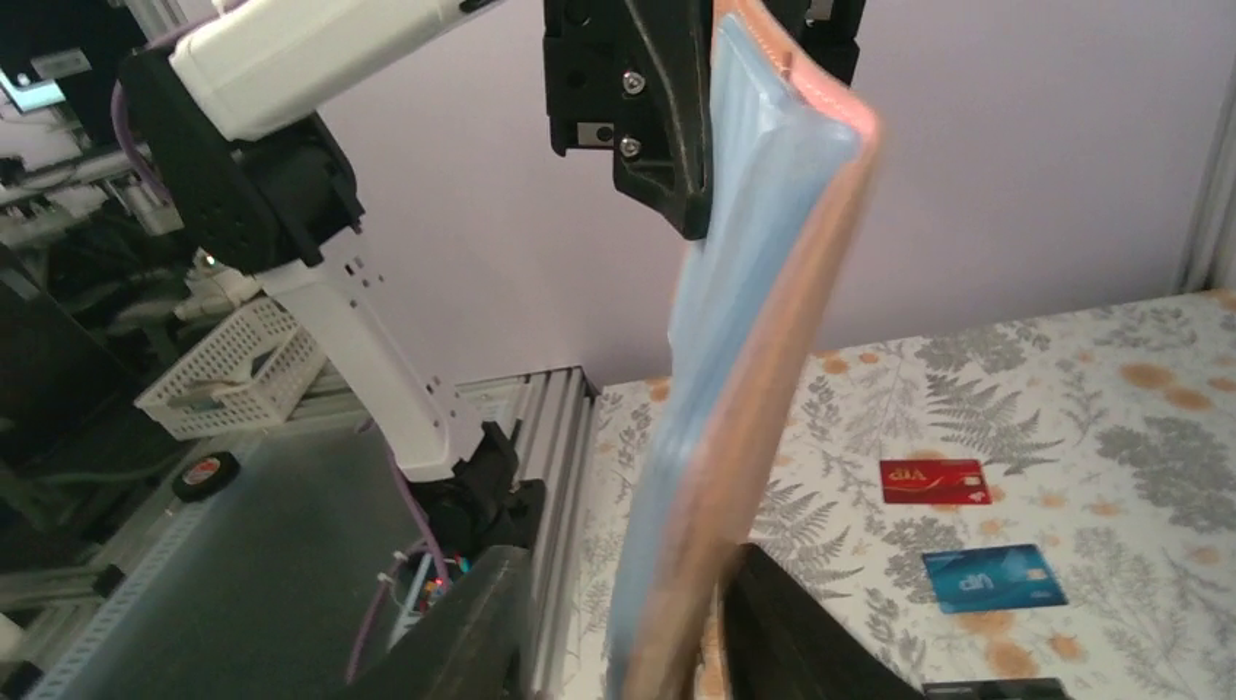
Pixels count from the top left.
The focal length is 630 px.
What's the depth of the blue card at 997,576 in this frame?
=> Around 470 mm
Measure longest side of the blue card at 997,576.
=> Around 86 mm
